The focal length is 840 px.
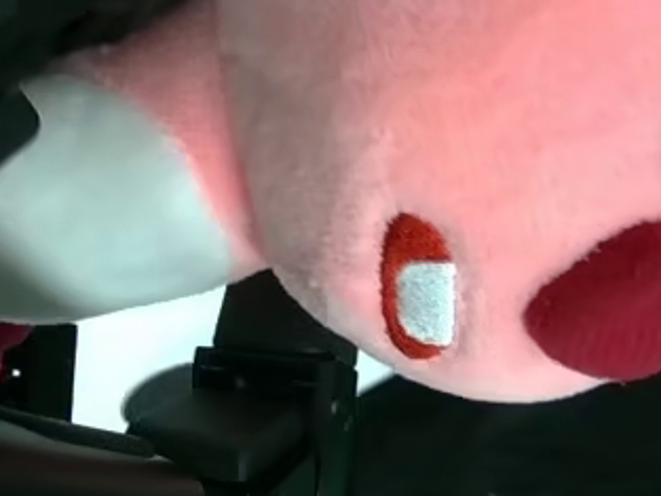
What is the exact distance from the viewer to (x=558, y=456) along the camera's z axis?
648 millimetres

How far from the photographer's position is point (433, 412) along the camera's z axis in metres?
0.701

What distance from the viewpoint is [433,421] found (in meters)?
0.697

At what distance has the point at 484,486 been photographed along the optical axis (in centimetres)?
65.7

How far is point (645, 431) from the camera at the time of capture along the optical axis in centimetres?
63.7

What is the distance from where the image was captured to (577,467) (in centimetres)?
64.0
